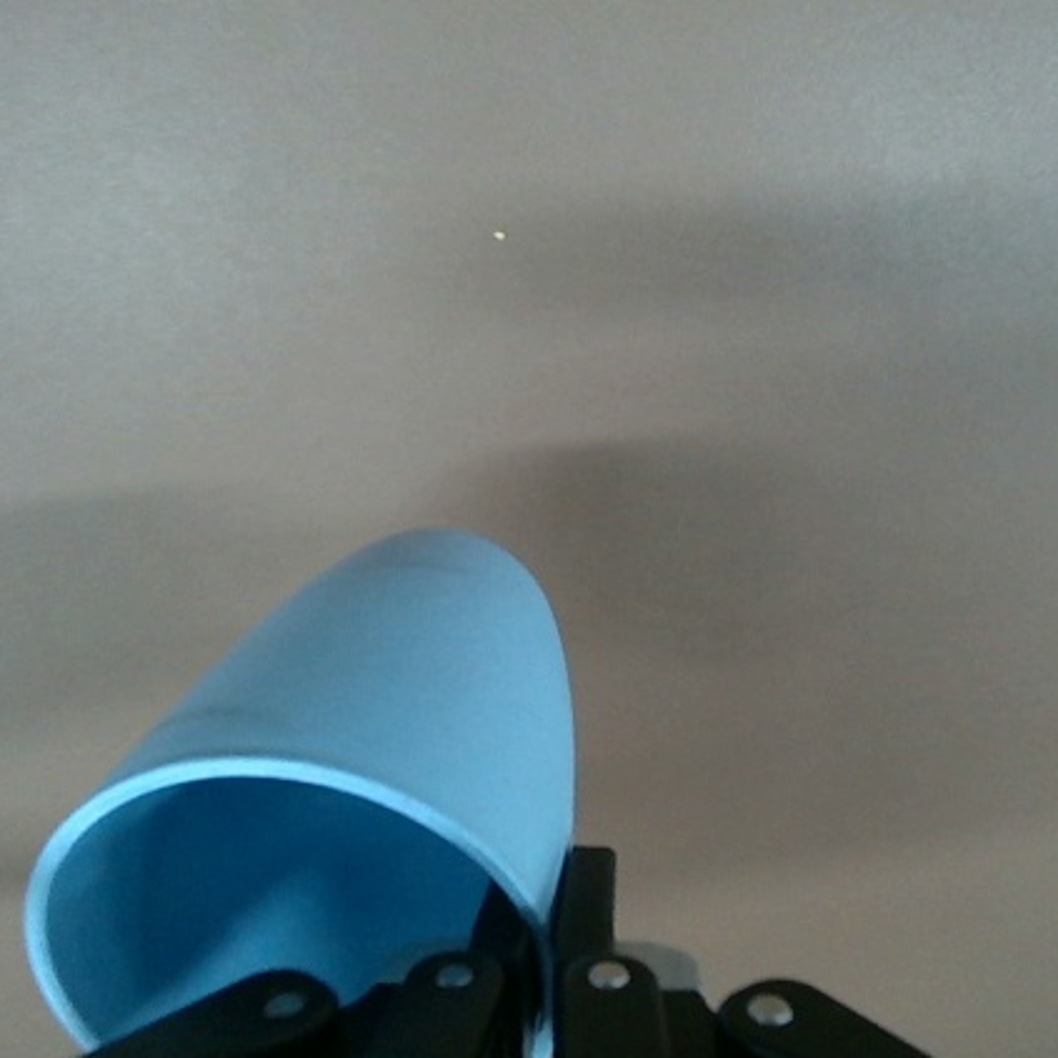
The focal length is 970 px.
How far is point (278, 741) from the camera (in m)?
0.123
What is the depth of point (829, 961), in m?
0.438
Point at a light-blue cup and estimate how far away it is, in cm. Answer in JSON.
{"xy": [321, 819], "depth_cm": 19.5}
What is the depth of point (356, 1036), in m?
0.113
